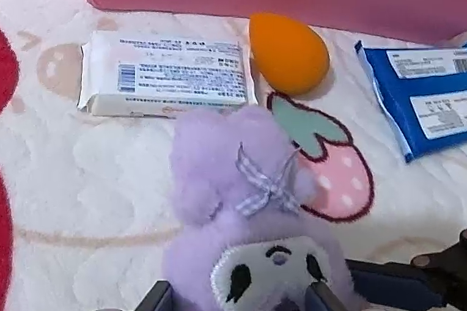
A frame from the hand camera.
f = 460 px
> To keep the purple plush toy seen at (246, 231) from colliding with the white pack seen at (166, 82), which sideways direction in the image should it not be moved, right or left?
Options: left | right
left
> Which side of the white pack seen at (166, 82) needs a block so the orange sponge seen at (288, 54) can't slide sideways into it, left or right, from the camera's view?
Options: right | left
right
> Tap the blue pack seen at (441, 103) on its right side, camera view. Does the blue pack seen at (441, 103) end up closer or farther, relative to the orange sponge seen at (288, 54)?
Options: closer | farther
closer
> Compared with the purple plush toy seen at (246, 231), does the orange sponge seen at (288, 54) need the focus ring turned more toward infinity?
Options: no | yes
yes
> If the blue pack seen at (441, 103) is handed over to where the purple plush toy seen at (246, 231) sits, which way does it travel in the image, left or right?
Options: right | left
left
